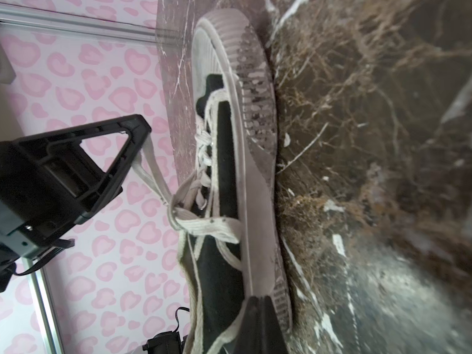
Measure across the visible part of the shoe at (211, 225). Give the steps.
True span ≈ 20.3 cm
Edges: (195, 27), (221, 347)
Span in the image = √((221 − 195)² + (347 − 27)²) = 321 px
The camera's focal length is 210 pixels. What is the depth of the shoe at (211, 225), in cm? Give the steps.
Depth = focal length × true span / span in the image = 210 × 20.3 / 321 = 13.3 cm
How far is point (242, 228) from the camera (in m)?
0.138
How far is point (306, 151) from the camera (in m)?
0.126
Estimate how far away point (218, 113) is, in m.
0.131
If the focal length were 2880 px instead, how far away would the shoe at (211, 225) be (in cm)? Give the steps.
Depth = focal length × true span / span in the image = 2880 × 20.3 / 321 = 182.1 cm
